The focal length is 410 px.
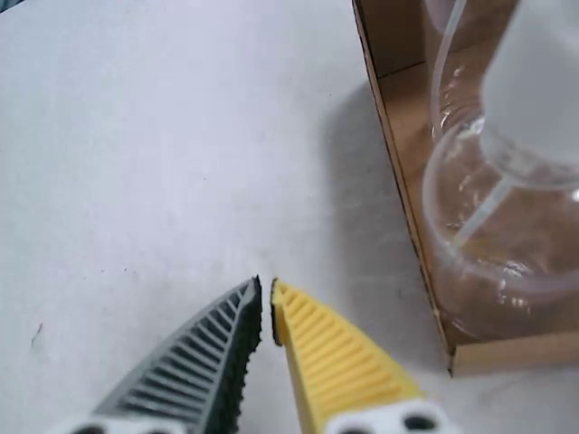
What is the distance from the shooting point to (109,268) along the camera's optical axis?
0.223 m

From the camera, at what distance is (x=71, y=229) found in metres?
0.243

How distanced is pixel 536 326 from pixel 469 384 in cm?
3.2

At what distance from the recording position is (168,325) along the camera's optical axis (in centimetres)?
19.8

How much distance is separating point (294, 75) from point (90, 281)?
163mm

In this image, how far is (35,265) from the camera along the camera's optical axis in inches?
9.47

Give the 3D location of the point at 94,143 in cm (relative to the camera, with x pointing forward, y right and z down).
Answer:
(26.8, -12.9, -4.9)

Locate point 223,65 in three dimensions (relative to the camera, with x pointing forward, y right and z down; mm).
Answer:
(261, -43, -97)

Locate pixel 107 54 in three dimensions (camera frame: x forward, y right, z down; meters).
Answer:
(0.305, -0.137, -0.121)

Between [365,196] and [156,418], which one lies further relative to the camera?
[365,196]

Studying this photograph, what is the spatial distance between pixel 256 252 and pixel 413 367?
8.6cm

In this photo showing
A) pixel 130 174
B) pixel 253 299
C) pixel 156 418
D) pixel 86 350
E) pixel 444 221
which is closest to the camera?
pixel 156 418

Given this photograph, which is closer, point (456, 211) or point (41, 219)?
point (456, 211)

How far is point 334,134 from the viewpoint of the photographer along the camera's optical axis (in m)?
0.213

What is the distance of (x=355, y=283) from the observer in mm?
177

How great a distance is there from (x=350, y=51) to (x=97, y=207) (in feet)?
0.571

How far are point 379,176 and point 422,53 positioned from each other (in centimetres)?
6.7

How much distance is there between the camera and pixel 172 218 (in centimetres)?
22.3

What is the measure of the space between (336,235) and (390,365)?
0.328 ft

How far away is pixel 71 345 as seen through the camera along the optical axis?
0.690 ft

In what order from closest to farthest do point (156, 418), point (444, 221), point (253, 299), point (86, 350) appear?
1. point (156, 418)
2. point (253, 299)
3. point (444, 221)
4. point (86, 350)

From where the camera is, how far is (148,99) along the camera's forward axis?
0.886 feet
